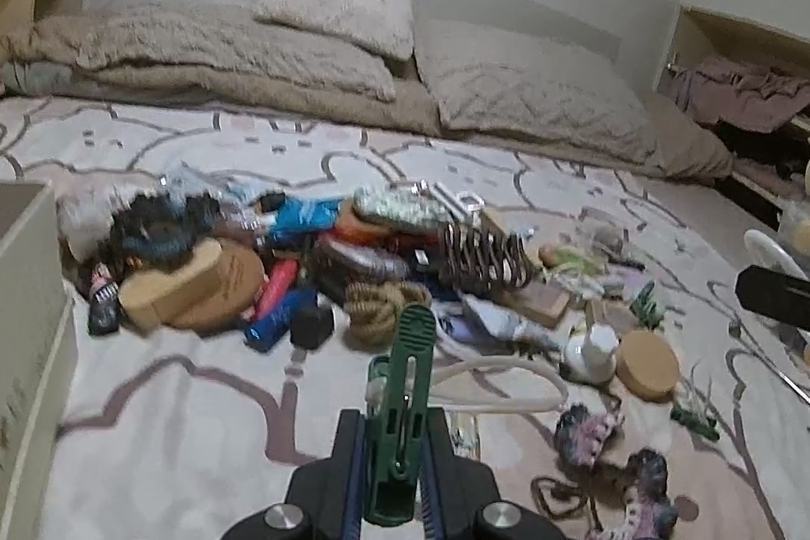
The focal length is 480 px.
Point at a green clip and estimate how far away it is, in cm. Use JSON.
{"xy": [399, 424], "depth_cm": 10.5}
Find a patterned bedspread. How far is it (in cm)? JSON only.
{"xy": [182, 435], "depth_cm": 25.3}
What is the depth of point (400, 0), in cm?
101.2
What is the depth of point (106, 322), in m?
0.305
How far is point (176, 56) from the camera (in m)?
0.763
